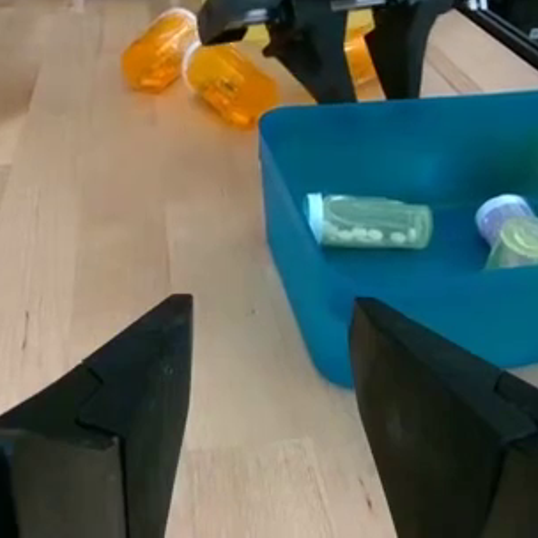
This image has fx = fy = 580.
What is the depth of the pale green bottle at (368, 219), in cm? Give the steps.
Real size: about 2.7 cm
Edge pixels: (367, 248), (370, 196)
Apparent size = sqrt((370 - 367)^2 + (248 - 196)^2) = 52 px
Distance = focal length * real size / apparent size = 580 * 2.7 / 52 = 30.1 cm
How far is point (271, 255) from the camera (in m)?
0.299
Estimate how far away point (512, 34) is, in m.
0.540
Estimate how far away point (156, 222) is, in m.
0.318
